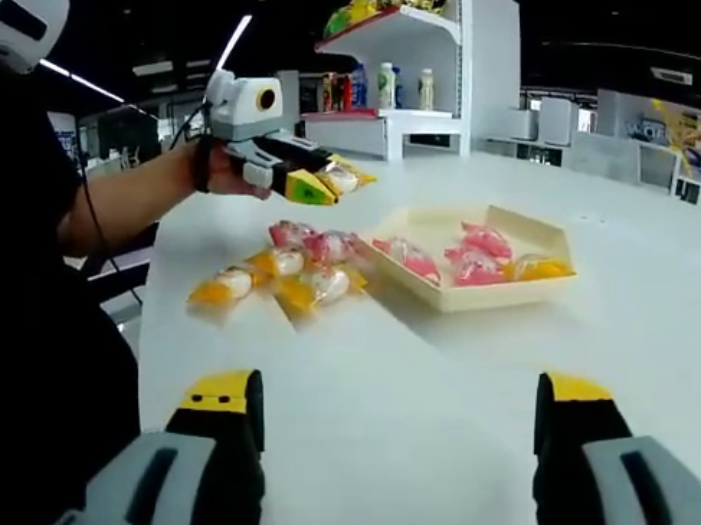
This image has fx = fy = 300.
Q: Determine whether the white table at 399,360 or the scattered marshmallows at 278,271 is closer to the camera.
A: the white table
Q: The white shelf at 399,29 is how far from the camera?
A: 86.0 centimetres
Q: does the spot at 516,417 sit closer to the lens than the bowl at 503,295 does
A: yep
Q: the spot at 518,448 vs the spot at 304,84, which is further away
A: the spot at 304,84
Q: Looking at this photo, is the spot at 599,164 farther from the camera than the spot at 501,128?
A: nope
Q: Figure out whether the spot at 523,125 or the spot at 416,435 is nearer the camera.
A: the spot at 416,435
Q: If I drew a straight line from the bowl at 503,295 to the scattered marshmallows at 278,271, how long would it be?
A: 18.9 centimetres
